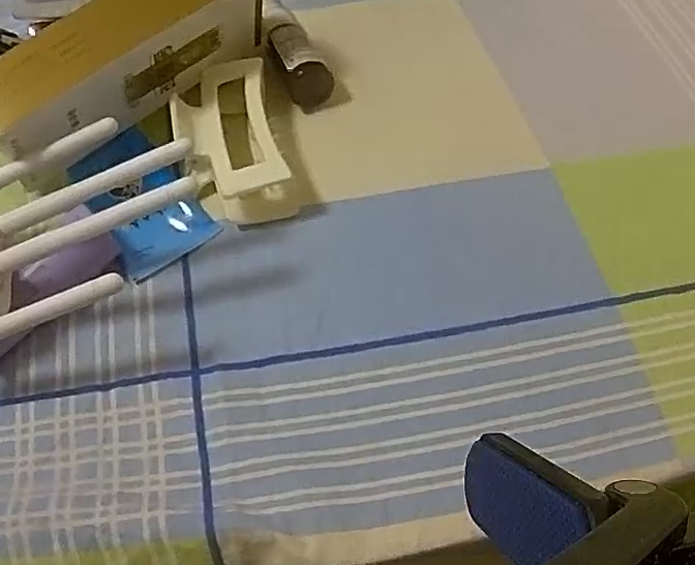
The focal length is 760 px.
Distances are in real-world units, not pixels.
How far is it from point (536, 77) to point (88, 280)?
0.240 metres

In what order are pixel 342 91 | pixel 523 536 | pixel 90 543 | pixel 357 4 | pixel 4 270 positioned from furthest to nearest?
pixel 357 4 > pixel 342 91 > pixel 4 270 > pixel 90 543 > pixel 523 536

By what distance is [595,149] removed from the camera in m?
0.347

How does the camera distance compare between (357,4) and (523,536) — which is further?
(357,4)

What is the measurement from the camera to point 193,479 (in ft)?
0.881

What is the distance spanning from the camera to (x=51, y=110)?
0.301 metres

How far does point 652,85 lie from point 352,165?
6.55 inches

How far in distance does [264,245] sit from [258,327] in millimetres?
40

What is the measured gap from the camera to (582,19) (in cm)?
40.3

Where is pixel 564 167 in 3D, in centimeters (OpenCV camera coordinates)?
(10.0, -5.1, 34.3)

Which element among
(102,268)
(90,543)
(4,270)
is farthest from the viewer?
(102,268)

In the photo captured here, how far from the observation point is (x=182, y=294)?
0.315 meters

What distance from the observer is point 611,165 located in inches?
13.44

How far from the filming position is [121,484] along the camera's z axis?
268 mm

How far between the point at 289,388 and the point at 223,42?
6.65 inches

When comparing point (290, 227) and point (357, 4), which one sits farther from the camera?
point (357, 4)

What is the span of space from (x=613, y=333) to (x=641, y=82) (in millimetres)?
154

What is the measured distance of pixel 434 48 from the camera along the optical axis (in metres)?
0.393

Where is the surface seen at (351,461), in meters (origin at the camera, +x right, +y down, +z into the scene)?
(0.002, 0.063, 0.270)

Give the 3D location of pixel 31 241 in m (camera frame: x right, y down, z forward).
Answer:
(-0.122, -0.016, 0.283)

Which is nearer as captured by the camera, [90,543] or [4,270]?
[90,543]

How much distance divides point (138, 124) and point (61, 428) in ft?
0.483

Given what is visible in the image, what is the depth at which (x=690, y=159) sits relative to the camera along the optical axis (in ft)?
1.120
